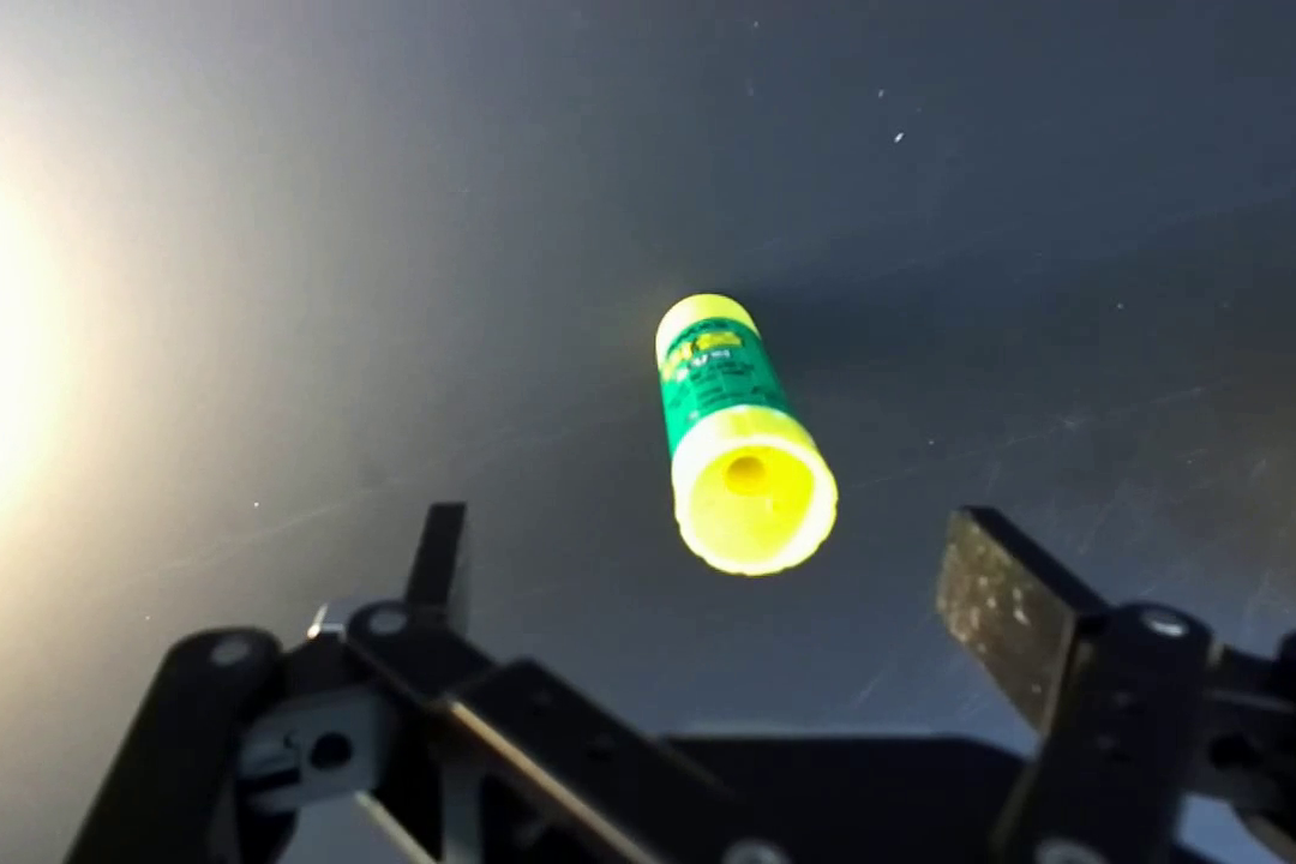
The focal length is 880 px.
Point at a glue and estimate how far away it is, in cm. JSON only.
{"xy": [753, 484], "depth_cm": 18.1}
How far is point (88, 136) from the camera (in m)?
0.267
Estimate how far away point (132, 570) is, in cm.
32.8
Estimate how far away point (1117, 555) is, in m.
0.293
